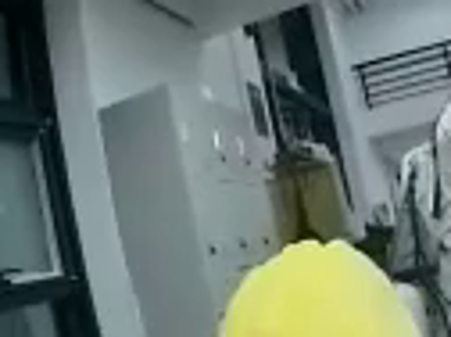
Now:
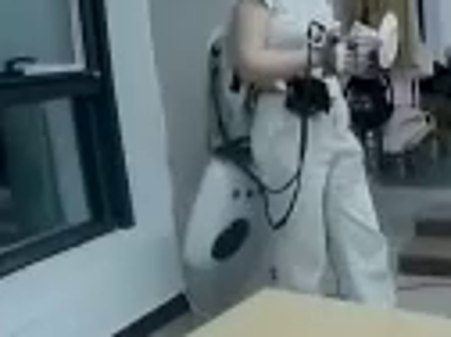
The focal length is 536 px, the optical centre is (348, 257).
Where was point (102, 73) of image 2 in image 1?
[78, 277]
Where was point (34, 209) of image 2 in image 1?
out of view
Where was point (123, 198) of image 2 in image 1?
out of view
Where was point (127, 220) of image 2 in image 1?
out of view
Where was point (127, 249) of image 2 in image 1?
out of view
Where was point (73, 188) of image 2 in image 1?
out of view
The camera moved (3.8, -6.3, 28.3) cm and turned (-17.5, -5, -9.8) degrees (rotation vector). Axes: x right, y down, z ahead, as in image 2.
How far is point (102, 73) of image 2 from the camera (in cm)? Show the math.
Match in image 1: (78, 277)
Lens distortion: too large to triangulate
Estimated depth ~ 210.1 cm
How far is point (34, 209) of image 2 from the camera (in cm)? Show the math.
Match in image 1: out of view, so can't triangulate
Estimated depth ~ 208.9 cm
